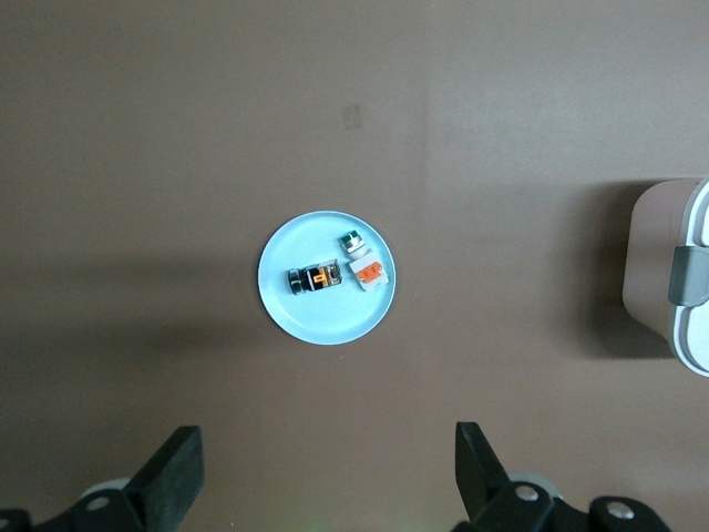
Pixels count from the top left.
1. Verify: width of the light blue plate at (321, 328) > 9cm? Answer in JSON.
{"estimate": true}
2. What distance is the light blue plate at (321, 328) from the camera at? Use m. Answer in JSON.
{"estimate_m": 0.603}
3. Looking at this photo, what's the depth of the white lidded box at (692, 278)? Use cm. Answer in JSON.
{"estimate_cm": 44.2}
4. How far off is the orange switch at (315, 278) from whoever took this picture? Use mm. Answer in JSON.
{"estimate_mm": 559}
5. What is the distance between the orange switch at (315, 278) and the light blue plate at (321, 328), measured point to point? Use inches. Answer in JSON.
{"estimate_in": 3.3}
